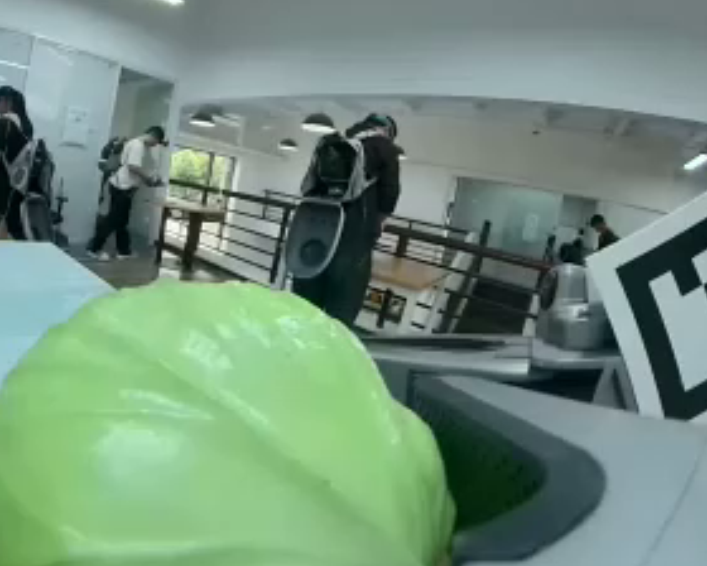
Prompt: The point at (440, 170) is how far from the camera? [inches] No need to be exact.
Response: ~175in

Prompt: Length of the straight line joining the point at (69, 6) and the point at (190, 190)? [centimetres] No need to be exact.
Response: ~268cm

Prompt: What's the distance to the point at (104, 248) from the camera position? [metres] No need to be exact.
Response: ~3.55m

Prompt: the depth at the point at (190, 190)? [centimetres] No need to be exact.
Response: ~447cm

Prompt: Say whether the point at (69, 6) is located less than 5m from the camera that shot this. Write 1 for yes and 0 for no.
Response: 1

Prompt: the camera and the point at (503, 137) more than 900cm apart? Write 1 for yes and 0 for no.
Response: 0

